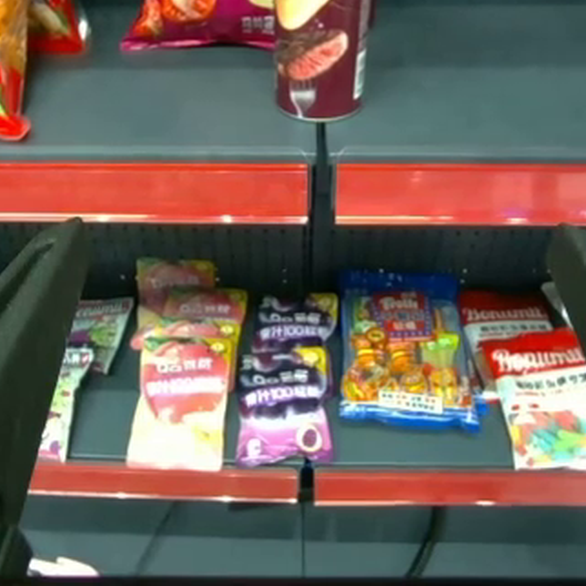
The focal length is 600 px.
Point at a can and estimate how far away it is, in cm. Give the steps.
Location: (321, 84)
Edges: (277, 26), (366, 26)
Span in pixels = 366 - 277 = 89 px
True span ≈ 6.1 cm
Distance = focal length × true span / span in pixels = 600 × 6.1 / 89 = 41.1 cm
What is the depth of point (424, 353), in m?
0.754
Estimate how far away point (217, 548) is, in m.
0.843
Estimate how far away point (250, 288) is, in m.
0.888
